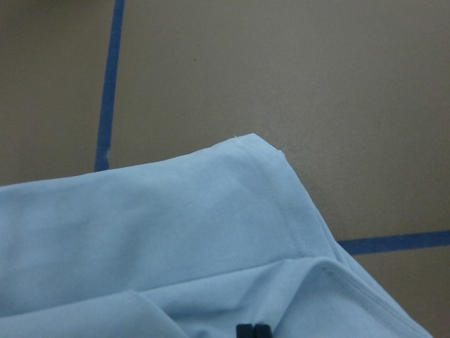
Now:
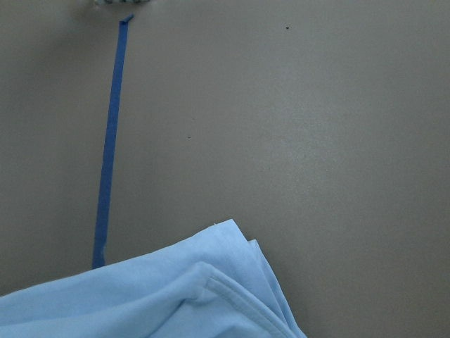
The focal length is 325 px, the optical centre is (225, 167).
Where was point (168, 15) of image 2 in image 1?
out of view
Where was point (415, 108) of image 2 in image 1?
[413, 41]
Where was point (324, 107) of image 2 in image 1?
[327, 39]
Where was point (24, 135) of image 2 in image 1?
[18, 58]
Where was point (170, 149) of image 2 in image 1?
[175, 70]
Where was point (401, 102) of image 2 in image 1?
[399, 36]
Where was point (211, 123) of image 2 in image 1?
[217, 50]
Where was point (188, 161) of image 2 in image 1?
[195, 80]
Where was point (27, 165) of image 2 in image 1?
[20, 83]
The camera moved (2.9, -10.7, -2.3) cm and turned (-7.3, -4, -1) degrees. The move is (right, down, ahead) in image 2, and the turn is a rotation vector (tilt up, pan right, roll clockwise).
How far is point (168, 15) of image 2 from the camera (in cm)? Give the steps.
In image 1: out of view, so can't triangulate
Depth by eye ≈ 38.0 cm
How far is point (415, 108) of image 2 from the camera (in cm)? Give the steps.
In image 1: (413, 41)
Lens distortion: small
With the camera's turn undone = (413, 41) rotated by (7.3, 4, 1) degrees = (461, -13)
Disparity in y = -13 − 108 = -121 px
Pixels from centre = -13 − 167 = -180 px
Depth = (focal length × move down − pixels from centre × move ahead) ÷ disparity = (325 × (-10.7) − (-180) × (-2.3)) ÷ (-121) = (-3477.5 − 414) ÷ (-121) = -3891.5 ÷ (-121) = 32.2 cm
